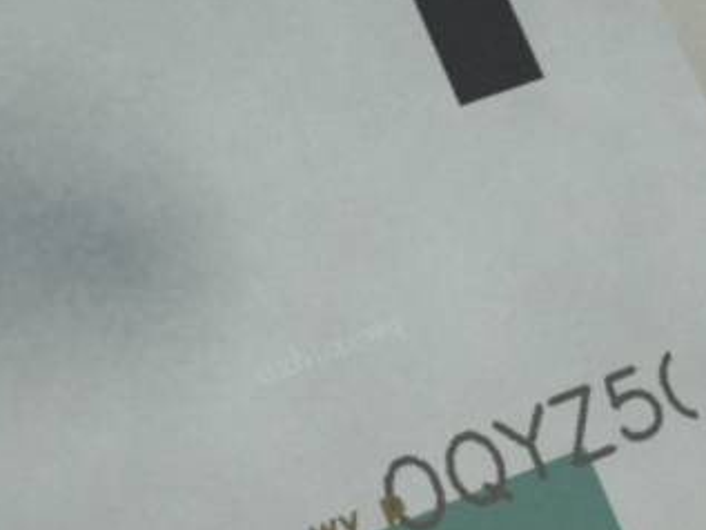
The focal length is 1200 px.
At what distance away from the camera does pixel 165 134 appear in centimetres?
23.0

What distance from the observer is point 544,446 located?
0.757 ft

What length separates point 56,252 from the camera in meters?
0.222

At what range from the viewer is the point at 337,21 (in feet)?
0.793

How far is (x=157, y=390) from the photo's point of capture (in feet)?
0.721

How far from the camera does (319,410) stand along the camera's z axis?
8.84 inches
